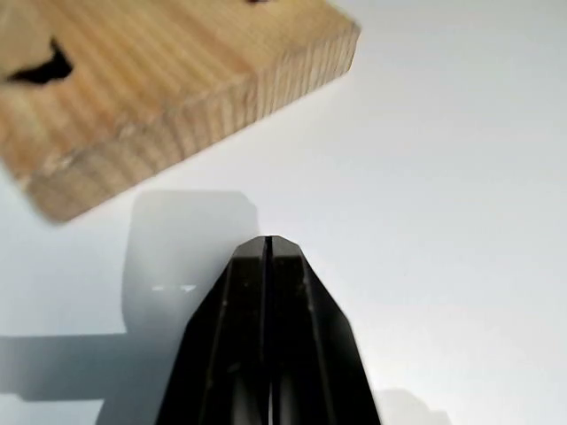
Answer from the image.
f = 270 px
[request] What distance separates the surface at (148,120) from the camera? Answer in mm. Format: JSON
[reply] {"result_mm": 93}
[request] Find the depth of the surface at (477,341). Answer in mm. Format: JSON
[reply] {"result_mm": 99}
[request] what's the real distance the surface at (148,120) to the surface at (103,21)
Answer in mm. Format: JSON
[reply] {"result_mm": 61}
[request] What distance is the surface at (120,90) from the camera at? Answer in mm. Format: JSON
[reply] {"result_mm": 96}
